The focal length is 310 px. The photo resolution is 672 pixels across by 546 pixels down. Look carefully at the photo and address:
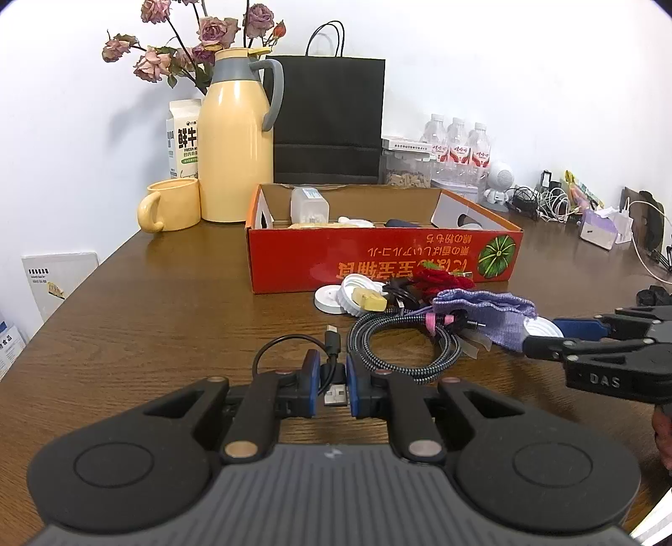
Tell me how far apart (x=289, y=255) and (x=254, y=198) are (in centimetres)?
13.2

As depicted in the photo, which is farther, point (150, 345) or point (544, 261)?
point (544, 261)

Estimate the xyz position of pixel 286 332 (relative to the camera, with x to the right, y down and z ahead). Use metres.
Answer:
(-0.041, 0.044, 0.264)

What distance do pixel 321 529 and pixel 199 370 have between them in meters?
0.206

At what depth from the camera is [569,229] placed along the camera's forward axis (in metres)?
0.671

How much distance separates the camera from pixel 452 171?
2.338ft

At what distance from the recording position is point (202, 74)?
0.500 metres

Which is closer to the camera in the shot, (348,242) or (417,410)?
(417,410)

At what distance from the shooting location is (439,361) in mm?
214

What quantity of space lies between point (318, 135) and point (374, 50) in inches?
11.29

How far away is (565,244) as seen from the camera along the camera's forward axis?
55.6cm

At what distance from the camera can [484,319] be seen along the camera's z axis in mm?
242

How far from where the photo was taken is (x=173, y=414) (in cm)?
7.5

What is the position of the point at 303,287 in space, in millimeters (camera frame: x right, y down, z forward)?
(-31, 7, 321)

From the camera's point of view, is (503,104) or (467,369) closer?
(467,369)

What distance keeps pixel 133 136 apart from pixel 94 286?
551 mm

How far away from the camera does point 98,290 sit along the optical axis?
0.306m
